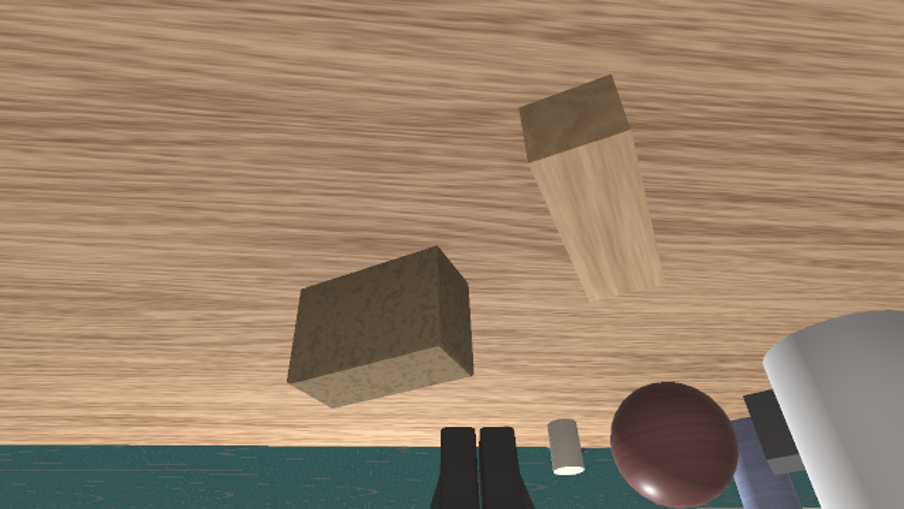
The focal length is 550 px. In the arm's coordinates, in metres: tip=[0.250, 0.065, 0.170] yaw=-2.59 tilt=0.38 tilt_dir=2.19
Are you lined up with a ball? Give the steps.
Ball: pixel (674, 444)
Going straight down, the gripper lands at: (454, 78)
Error right in the picture ≈ 0.105 m
Error up in the picture ≈ -0.179 m
Picture right, in the arm's axes = (cos(yaw), sin(yaw)) = (cos(-2.59), sin(-2.59)) = (-0.852, -0.524)
Picture up, in the arm's axes = (-sin(yaw), cos(yaw)) = (0.524, -0.852)
Move = error right · picture right + error up · picture up = 0.105 · (-0.852, -0.524) + (-0.179) · (0.524, -0.852) = (-0.183, 0.097) m
Target = tip + move = (0.250, 0.065) + (-0.183, 0.097) = (0.067, 0.162) m
Distance to move = √((-0.183)² + 0.097²) = 0.207 m
Lined up (within 0.02 m)? 0.207 ≥ 0.02, so no
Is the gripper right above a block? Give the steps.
Block: pixel (593, 187)
Going straight down, the gripper lands at: (454, 78)
Error right in the picture ≈ 0.037 m
Error up in the picture ≈ -0.020 m
Picture right, in the arm's axes = (cos(yaw), sin(yaw)) = (cos(-2.59), sin(-2.59)) = (-0.852, -0.524)
Picture up, in the arm's axes = (-sin(yaw), cos(yaw)) = (0.524, -0.852)
Move = error right · picture right + error up · picture up = 0.037 · (-0.852, -0.524) + (-0.020) · (0.524, -0.852) = (-0.042, -0.002) m
Target = tip + move = (0.250, 0.065) + (-0.042, -0.002) = (0.208, 0.063) m
Distance to move = √((-0.042)² + (-0.002)²) = 0.042 m
Lined up (within 0.02 m)? 0.042 ≥ 0.02, so no
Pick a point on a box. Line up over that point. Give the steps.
Box: pixel (383, 331)
Going straight down, the gripper lands at: (454, 78)
Error right in the picture ≈ -0.025 m
Error up in the picture ≈ -0.079 m
Picture right, in the arm's axes = (cos(yaw), sin(yaw)) = (cos(-2.59), sin(-2.59)) = (-0.852, -0.524)
Picture up, in the arm's axes = (-sin(yaw), cos(yaw)) = (0.524, -0.852)
Move = error right · picture right + error up · picture up = -0.025 · (-0.852, -0.524) + (-0.079) · (0.524, -0.852) = (-0.020, 0.080) m
Target = tip + move = (0.250, 0.065) + (-0.020, 0.080) = (0.230, 0.145) m
Distance to move = √((-0.020)² + 0.080²) = 0.082 m
Lined up to begin with (within 0.02 m)? 0.082 ≥ 0.02, so no
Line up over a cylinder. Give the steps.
Cylinder: pixel (759, 475)
Going straight down, the gripper lands at: (454, 78)
Error right in the picture ≈ 0.186 m
Error up in the picture ≈ -0.262 m
Picture right, in the arm's axes = (cos(yaw), sin(yaw)) = (cos(-2.59), sin(-2.59)) = (-0.852, -0.524)
Picture up, in the arm's axes = (-sin(yaw), cos(yaw)) = (0.524, -0.852)
Move = error right · picture right + error up · picture up = 0.186 · (-0.852, -0.524) + (-0.262) · (0.524, -0.852) = (-0.296, 0.126) m
Target = tip + move = (0.250, 0.065) + (-0.296, 0.126) = (-0.046, 0.191) m
Distance to move = √((-0.296)² + 0.126²) = 0.322 m
Lined up to begin with (within 0.02 m)? 0.322 ≥ 0.02, so no
